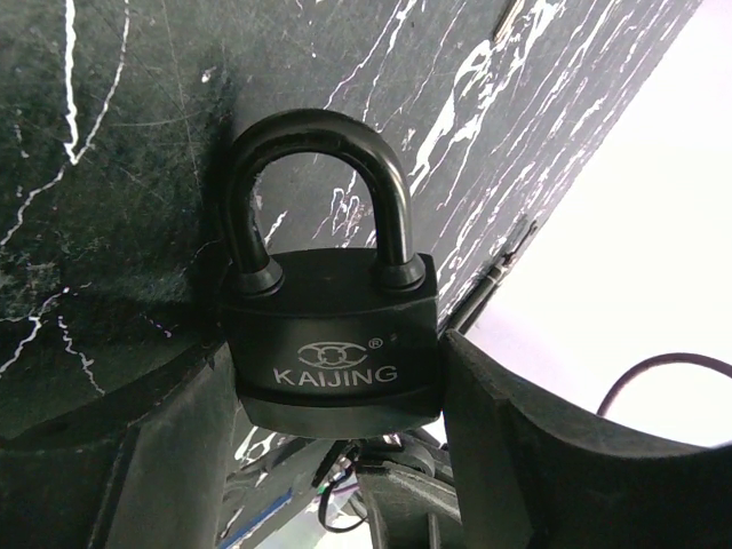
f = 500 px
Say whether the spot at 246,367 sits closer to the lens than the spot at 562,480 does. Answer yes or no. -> No
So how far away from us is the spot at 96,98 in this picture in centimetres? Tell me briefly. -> Maybe 7.2 centimetres.
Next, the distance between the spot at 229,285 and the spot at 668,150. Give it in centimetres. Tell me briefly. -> My estimate is 67.6 centimetres.
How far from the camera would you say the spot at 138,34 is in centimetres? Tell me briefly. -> Somewhere near 7.1 centimetres.
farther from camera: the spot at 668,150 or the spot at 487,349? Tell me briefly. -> Probably the spot at 487,349.
